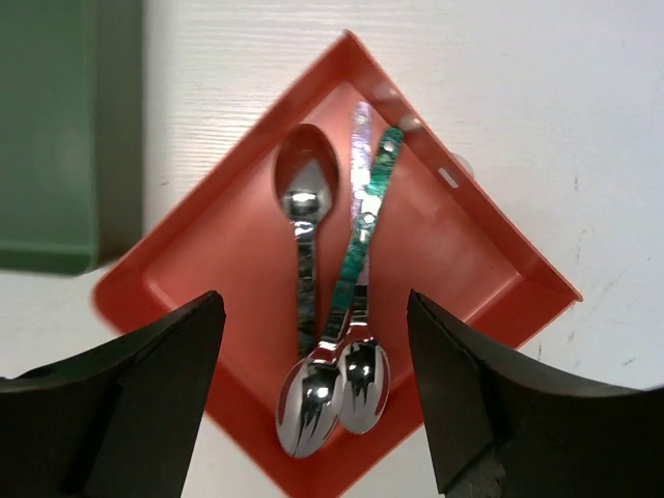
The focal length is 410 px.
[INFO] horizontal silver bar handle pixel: not in frame
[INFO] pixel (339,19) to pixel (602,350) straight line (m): 0.28
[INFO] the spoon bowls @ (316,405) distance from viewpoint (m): 0.23
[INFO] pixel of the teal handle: (363,233)
